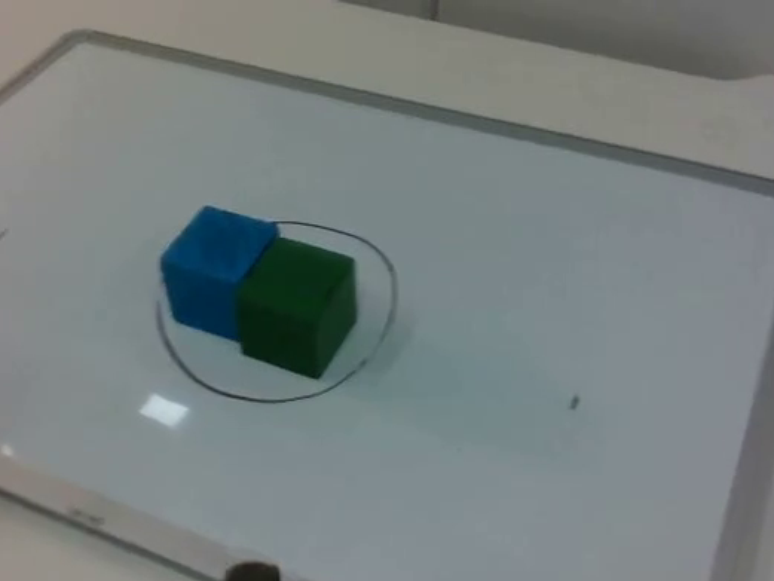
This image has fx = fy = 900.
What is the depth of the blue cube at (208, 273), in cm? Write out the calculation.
True size ~ 6.8 cm
Opposite edges: (189, 325), (232, 213)
Size in pixels = sqrt((232 - 189)**2 + (325 - 213)**2) = 120 px
Distance from the camera = focal length * true size / size in pixels = 900 * 6.8 / 120 = 51.0 cm
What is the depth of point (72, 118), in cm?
68.3
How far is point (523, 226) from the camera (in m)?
0.571
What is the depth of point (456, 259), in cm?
55.5
